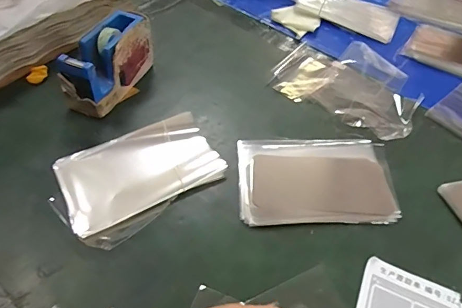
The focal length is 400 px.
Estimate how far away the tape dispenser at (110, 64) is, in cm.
53.0
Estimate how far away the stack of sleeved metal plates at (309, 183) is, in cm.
46.6
